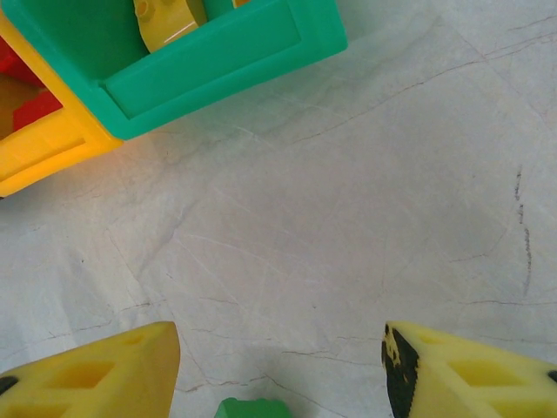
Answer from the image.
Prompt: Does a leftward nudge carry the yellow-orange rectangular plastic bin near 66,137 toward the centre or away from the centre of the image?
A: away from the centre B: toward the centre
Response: A

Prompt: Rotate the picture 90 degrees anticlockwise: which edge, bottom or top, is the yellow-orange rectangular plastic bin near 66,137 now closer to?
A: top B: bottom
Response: B

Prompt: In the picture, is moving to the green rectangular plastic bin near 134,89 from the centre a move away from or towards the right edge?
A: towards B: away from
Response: B

